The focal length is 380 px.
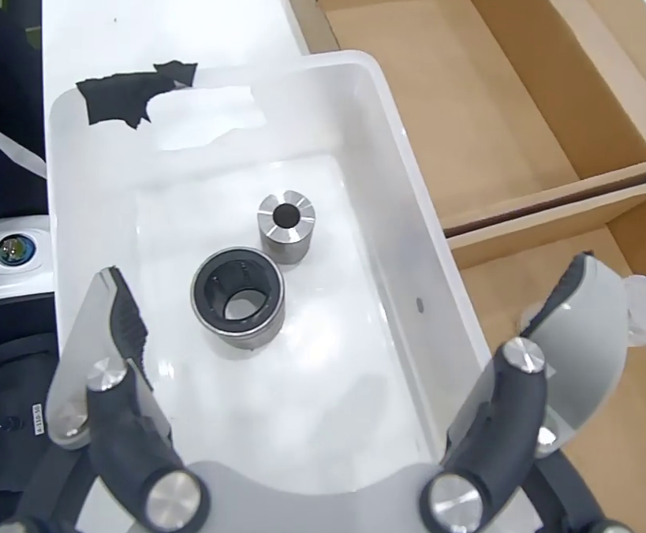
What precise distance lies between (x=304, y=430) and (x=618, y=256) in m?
0.30

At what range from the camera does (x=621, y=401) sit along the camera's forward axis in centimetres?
27.6

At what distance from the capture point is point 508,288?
11.57 inches

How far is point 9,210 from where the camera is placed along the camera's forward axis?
53.8 cm

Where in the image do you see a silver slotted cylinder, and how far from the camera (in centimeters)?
(287, 226), 24.6 centimeters

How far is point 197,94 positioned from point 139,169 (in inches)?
3.47

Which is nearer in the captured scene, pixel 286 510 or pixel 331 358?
pixel 286 510

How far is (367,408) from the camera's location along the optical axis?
0.870 ft

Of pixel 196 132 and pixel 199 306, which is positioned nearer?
pixel 199 306

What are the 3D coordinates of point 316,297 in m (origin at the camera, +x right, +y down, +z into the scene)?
(-0.007, 0.022, 0.283)

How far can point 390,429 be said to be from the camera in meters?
0.26

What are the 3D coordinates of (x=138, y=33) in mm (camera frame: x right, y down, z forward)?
(-178, -223, 341)

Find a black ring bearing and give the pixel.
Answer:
(238, 296)

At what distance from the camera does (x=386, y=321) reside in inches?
11.12

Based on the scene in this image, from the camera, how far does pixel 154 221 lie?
289 millimetres

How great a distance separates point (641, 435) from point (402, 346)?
0.20m

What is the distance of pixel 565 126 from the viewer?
328 millimetres

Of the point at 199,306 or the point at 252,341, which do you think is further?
the point at 252,341

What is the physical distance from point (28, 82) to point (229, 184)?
489 millimetres

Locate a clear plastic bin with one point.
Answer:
(392, 158)
